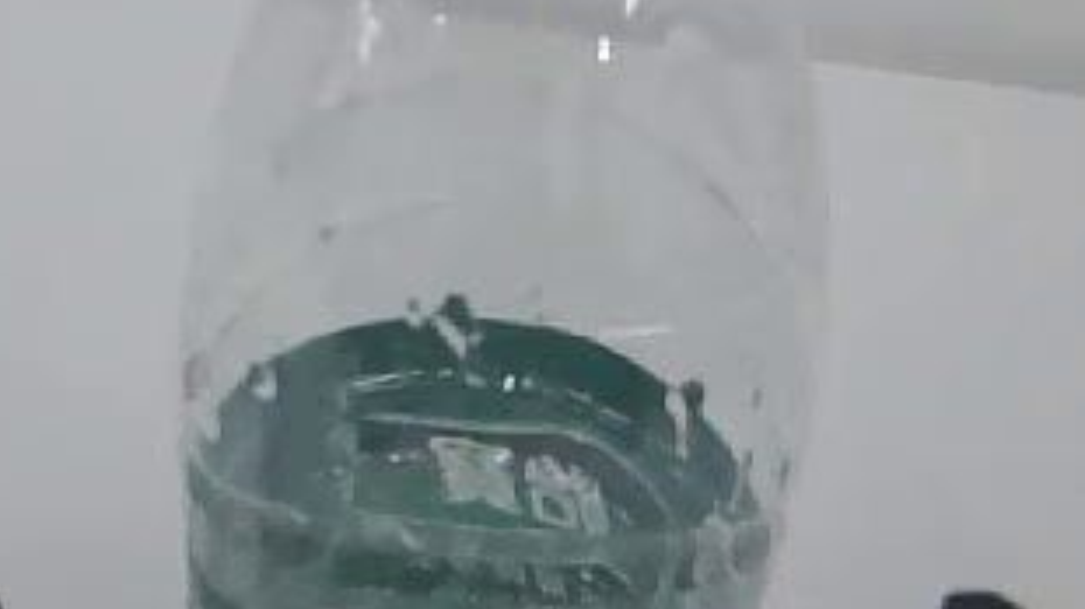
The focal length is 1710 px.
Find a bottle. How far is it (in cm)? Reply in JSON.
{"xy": [509, 274], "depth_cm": 33.5}
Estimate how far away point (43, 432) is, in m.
0.290
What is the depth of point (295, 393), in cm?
15.0
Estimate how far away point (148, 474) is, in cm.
28.4
